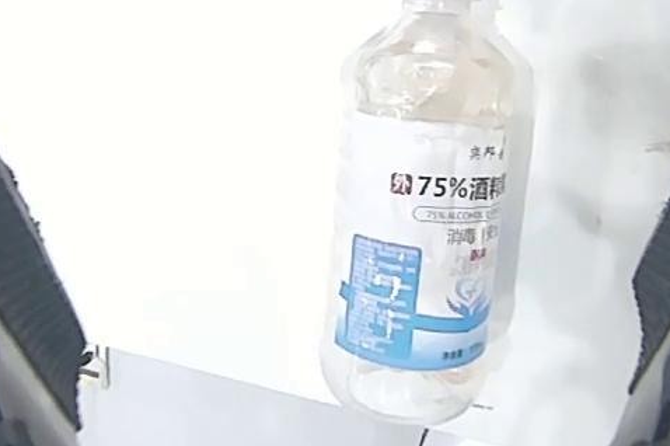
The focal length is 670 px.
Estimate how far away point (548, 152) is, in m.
0.277
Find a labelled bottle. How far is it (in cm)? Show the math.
Position in the image: (426, 89)
Edge pixels: (339, 172), (504, 185)
Span in pixels = √((504 - 339)² + (185 - 172)²) = 166 px
True span ≈ 5.8 cm
Depth = focal length · true span / span in pixels = 670 · 5.8 / 166 = 23.4 cm
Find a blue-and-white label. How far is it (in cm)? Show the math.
Position in the image: (419, 192)
Edge pixels: (403, 367), (427, 124)
Span in pixels = √((427 - 403)² + (367 - 124)²) = 244 px
True span ≈ 8.8 cm
Depth = focal length · true span / span in pixels = 670 · 8.8 / 244 = 24.2 cm
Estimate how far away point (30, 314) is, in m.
0.098
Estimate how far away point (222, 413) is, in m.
1.064
